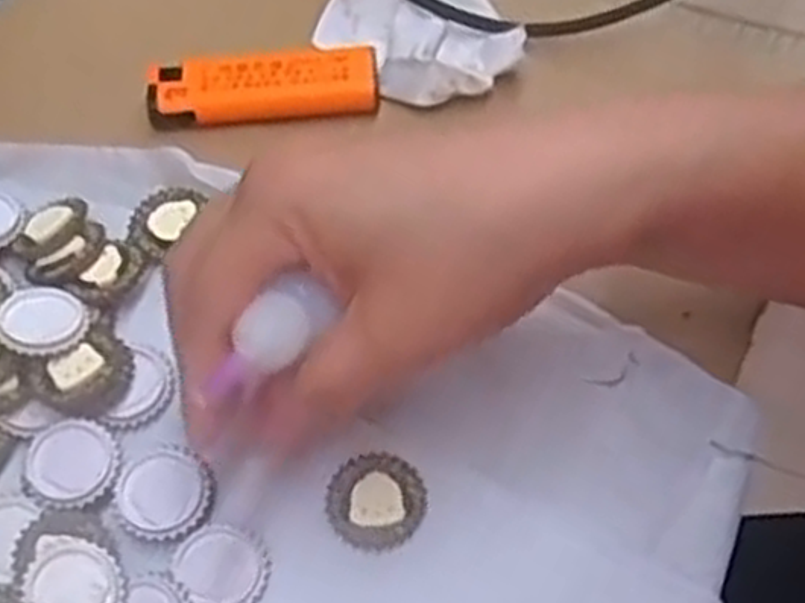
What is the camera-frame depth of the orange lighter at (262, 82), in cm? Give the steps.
Edge pixels: (146, 97), (377, 78)
True size across the view ~ 8.3 cm
Size in pixels = sqrt((377 - 146)**2 + (97 - 78)**2) = 232 px
Focal length ~ 1160 px
Depth = focal length * true size / size in pixels = 1160 * 8.3 / 232 = 41.5 cm
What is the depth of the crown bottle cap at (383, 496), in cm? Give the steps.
Edge pixels: (326, 501), (427, 501)
True size across the view ~ 3.0 cm
Size in pixels = 427 - 326 = 101 px
Depth = focal length * true size / size in pixels = 1160 * 3.0 / 101 = 34.5 cm
